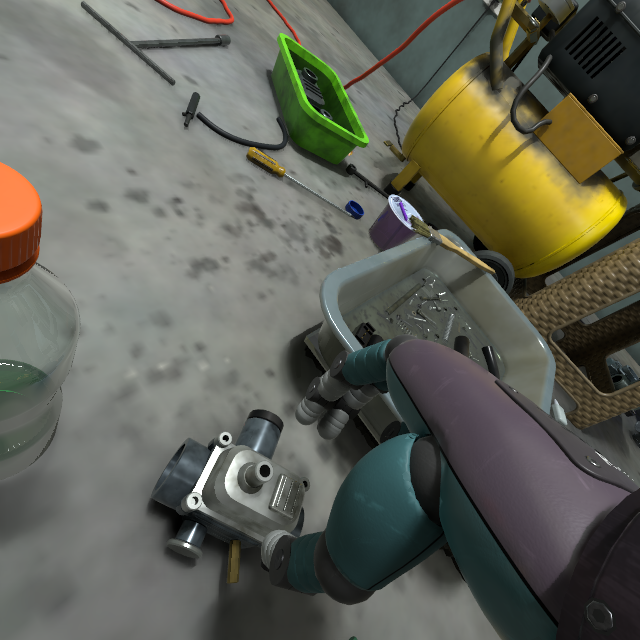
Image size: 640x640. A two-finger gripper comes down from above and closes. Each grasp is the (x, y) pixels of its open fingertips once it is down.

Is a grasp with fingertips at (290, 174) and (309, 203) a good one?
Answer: Yes

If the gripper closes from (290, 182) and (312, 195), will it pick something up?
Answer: No

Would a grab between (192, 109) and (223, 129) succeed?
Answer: No

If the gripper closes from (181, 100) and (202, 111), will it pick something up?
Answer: Yes

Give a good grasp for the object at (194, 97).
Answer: [[173, 97], [209, 118]]

